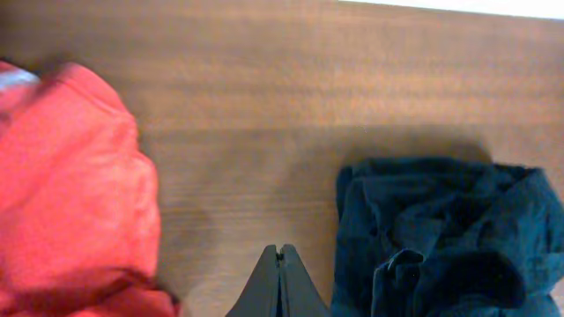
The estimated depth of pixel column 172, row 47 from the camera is 28.7 cm.
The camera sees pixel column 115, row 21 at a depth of 27.5 cm.
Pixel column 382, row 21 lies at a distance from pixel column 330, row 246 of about 27.1 cm.
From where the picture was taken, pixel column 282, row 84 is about 31.1 cm away.
